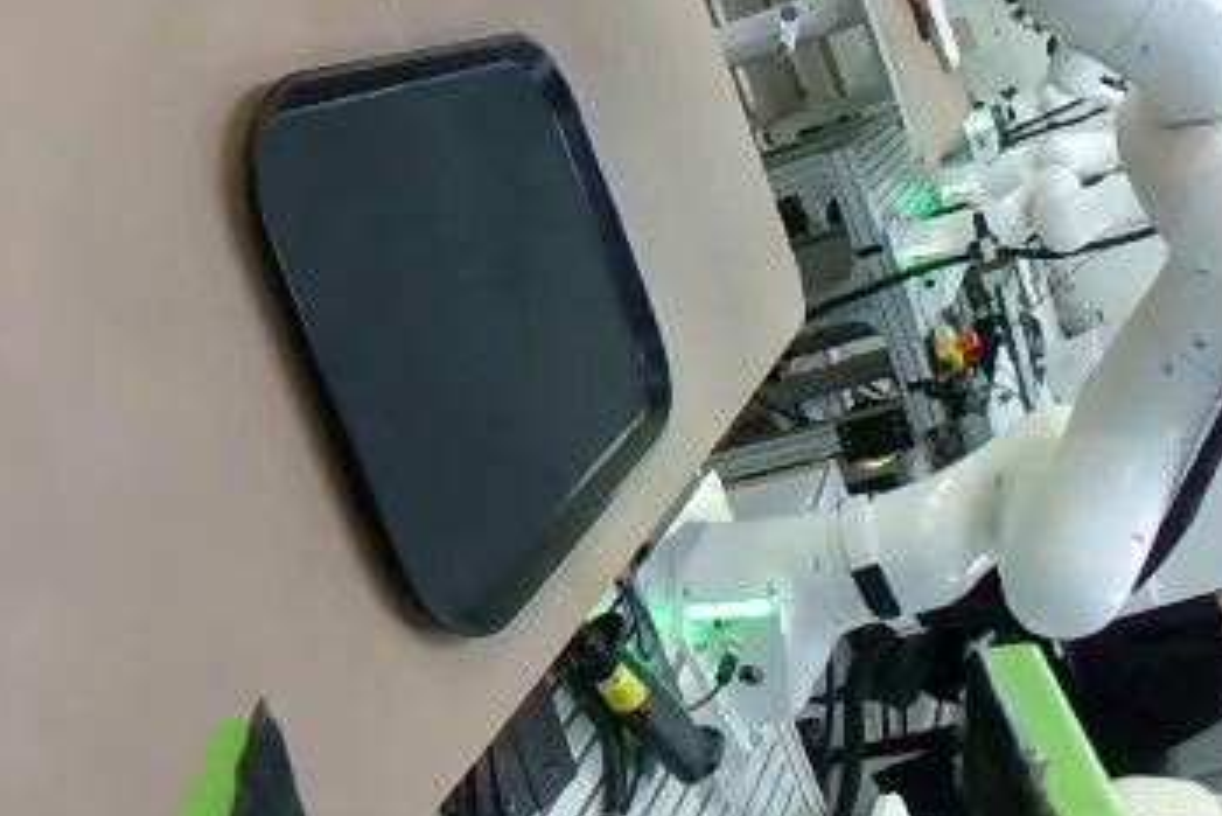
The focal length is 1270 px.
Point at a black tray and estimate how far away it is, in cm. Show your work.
Position in the image: (456, 274)
Edges: (375, 64), (561, 559)
Apparent span = √((561 - 375)² + (559 - 64)²) = 529 px
Real span ≈ 26.4 cm
Distance = focal length · real span / apparent span = 1270 · 26.4 / 529 = 63.4 cm
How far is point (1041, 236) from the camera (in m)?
2.657
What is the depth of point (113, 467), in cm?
39.4
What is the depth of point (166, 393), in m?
0.427
